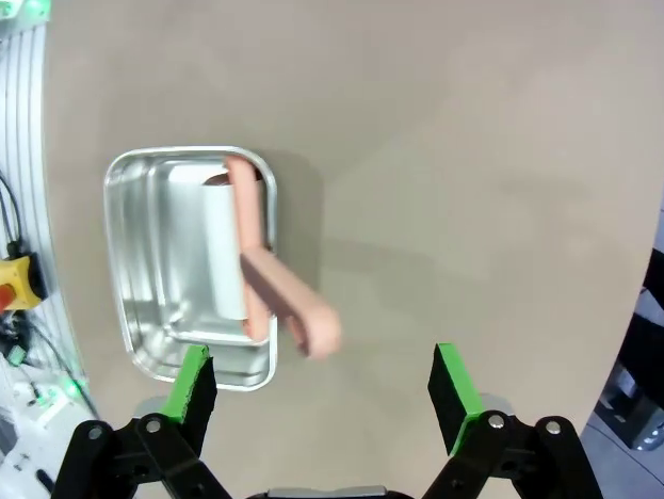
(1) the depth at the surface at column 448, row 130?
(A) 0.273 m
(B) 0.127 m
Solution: A
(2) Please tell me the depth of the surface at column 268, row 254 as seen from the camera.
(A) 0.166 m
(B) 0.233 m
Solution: B
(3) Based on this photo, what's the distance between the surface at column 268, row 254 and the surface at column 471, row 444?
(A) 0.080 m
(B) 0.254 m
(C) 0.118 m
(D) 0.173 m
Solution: D
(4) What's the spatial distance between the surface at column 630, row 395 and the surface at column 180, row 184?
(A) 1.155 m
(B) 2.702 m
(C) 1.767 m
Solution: C
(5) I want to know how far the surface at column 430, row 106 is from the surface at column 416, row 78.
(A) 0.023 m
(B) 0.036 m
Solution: A
